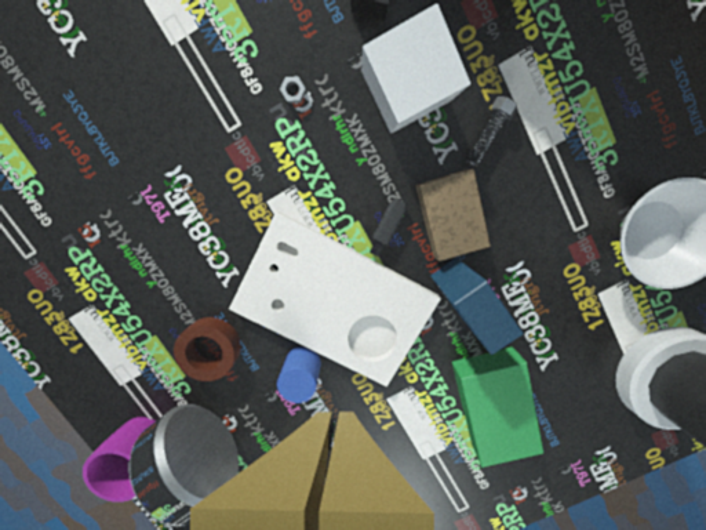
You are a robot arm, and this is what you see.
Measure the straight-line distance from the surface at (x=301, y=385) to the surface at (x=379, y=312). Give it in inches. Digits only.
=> 3
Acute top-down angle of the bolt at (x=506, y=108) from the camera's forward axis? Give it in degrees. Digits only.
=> 27
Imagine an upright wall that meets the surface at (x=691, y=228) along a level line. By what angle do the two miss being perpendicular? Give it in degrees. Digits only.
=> 54
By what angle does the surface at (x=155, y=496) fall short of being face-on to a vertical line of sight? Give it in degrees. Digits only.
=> 11
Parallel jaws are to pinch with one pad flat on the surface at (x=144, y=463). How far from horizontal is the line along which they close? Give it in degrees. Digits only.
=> 46
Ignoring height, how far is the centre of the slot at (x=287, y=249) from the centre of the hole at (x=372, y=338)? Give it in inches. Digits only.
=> 4
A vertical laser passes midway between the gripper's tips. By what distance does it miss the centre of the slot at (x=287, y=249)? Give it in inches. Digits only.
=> 3
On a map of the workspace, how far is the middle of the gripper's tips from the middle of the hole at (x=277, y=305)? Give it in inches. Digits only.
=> 2
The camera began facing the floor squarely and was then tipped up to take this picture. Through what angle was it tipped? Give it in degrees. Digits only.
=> 13
